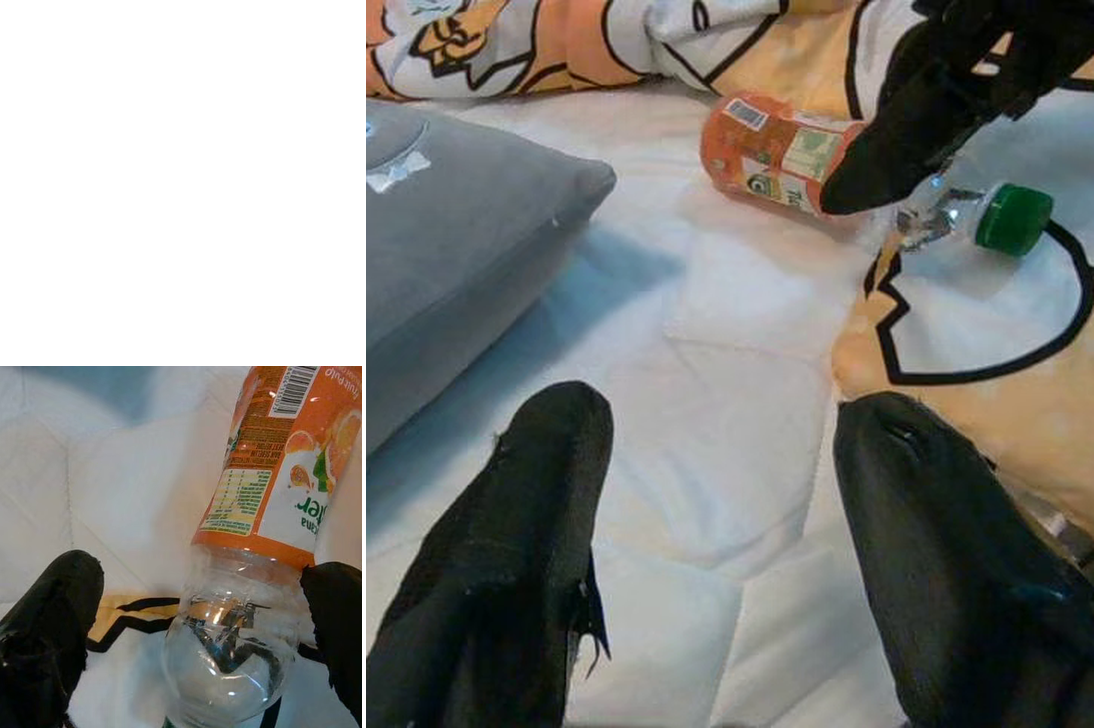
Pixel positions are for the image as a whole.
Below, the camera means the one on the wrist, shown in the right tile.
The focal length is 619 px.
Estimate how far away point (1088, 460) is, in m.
0.26
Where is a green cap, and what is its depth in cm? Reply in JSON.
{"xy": [1014, 220], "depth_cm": 27.3}
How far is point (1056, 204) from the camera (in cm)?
29.7
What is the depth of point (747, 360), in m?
0.33
